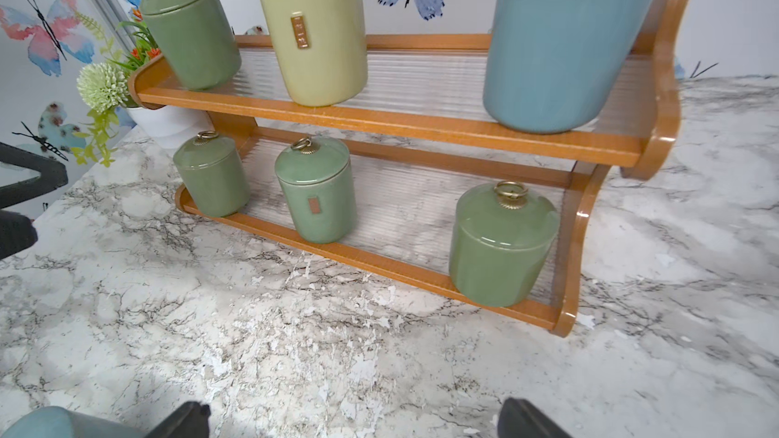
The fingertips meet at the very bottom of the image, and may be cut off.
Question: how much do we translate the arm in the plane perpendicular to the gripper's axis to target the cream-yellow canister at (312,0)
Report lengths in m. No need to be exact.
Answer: Left: 0.03 meters and up: 0.13 meters.

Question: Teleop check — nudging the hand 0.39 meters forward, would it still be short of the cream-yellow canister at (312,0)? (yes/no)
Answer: No.

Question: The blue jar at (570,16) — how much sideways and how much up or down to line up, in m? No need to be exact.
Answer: Right: 0.11 meters and up: 0.11 meters.

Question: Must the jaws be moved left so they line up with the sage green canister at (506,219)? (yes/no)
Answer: No.

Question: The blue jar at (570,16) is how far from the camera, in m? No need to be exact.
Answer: About 0.16 meters.

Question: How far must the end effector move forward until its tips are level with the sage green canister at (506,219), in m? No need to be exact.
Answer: About 0.16 meters.

